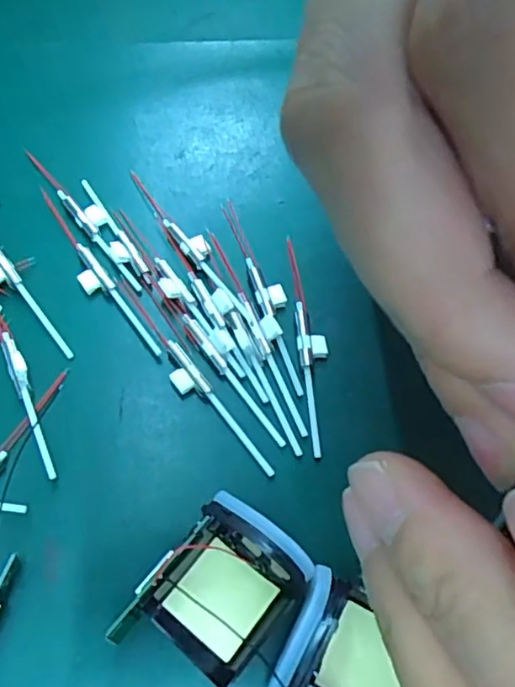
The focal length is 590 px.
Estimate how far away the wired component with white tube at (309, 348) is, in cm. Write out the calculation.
Edge pixels: (288, 237), (322, 457)
Physical span ≈ 8.2 cm
Span in the image = √((322 - 288)² + (457 - 237)²) = 223 px
Distance from the camera = focal length × physical span / span in the image = 590 × 8.2 / 223 = 21.7 cm
